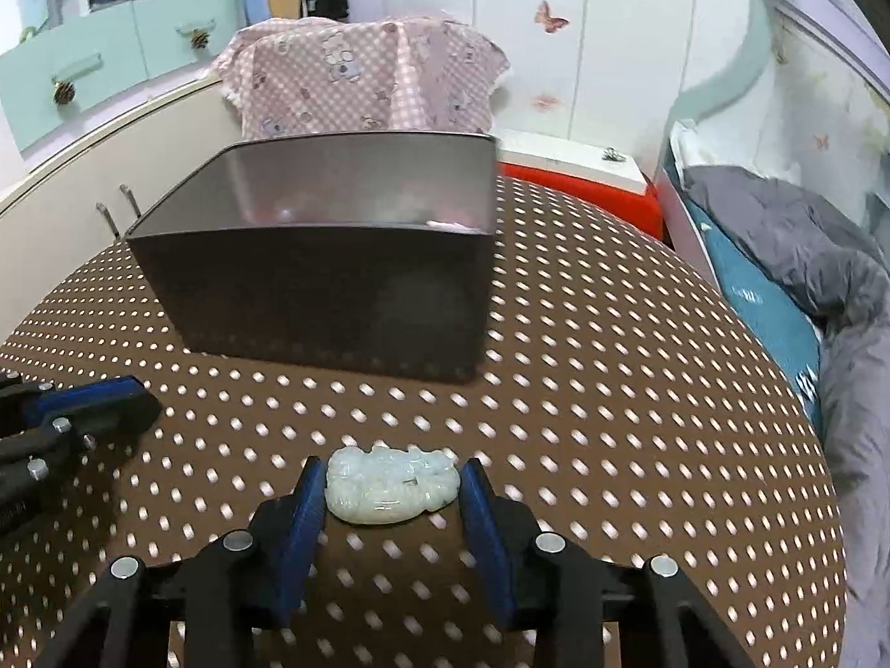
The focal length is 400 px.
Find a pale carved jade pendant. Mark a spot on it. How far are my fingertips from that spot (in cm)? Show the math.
Where the fingertips would meet: at (394, 480), depth ≈ 12.9 cm
Pale carved jade pendant: at (389, 490), depth ≈ 11.8 cm
Forward = object depth − fingertip depth = 11.8 − 12.9 = -1.1 cm
Right of the fingertips ≈ -0.2 cm
Down from the fingertips ≈ 0.0 cm
Straight-line distance = √(forward² + right² + down²) = √((-1.1)² + (-0.2)² + 0.0²) = 1.1 cm
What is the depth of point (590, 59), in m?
0.92
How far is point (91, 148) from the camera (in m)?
0.50
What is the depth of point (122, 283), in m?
0.22
